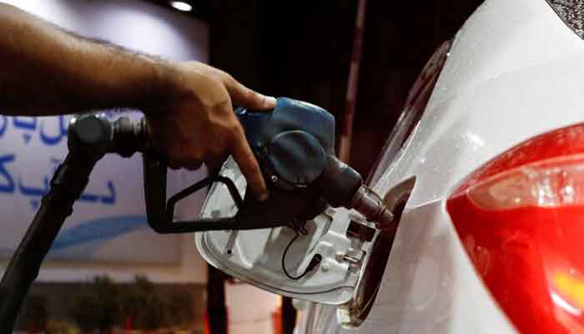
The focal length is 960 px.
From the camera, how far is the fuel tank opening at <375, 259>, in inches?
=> 41 inches.
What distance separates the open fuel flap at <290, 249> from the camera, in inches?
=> 42 inches.
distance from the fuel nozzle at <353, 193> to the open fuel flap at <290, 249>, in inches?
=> 5 inches.
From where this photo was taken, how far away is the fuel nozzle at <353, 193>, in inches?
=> 39 inches.
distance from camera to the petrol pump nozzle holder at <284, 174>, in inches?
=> 38 inches.
